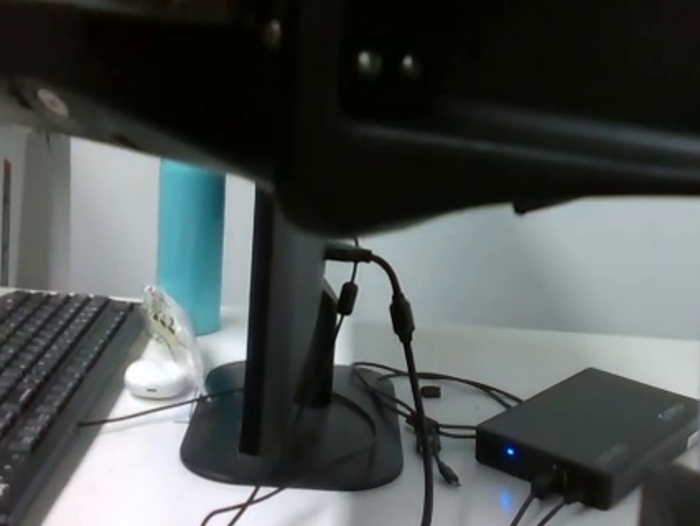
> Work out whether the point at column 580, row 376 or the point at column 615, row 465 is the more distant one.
The point at column 580, row 376.
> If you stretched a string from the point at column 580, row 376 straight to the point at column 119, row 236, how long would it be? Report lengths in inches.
Around 21.4 inches.
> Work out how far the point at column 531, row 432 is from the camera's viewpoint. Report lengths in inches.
Around 26.2 inches.
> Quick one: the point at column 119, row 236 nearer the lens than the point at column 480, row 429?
Nope.
